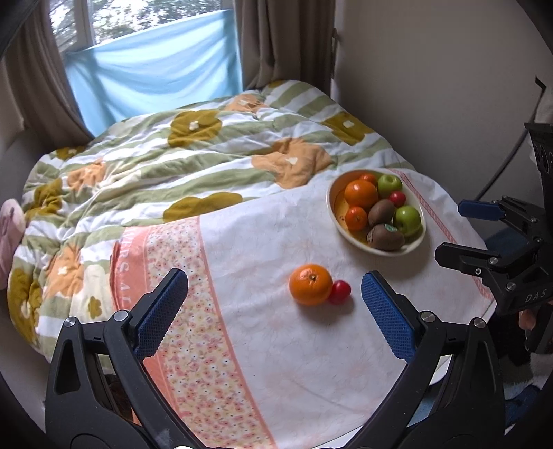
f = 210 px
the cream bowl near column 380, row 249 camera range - 29 cm
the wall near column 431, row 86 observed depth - 62 cm
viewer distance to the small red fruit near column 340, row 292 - 26 cm
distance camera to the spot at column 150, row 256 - 32 cm
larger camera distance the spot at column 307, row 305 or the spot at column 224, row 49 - the spot at column 224, row 49
